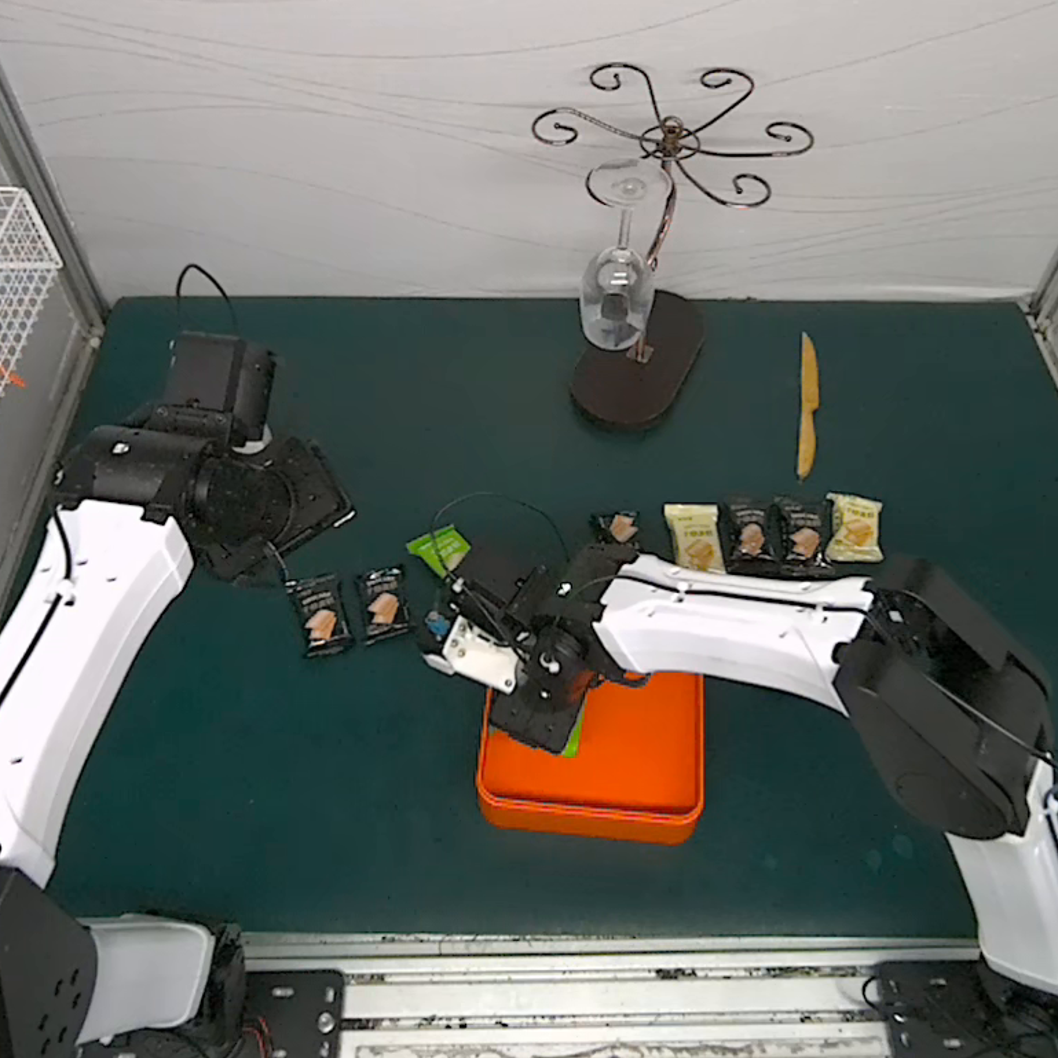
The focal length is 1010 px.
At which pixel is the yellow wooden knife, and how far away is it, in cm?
(809, 380), 116.5 cm
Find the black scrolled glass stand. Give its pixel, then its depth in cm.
(633, 388), 115.5 cm
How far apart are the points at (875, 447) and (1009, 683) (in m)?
0.585
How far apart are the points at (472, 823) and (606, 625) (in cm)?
30.7
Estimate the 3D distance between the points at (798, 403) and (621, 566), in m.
0.542
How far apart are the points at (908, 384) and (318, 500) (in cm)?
74.5
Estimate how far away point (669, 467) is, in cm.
110.5
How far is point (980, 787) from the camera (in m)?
0.502
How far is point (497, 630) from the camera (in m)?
0.734
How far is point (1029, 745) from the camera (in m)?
0.530
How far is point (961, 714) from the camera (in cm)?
53.0
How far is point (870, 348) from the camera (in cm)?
120.0
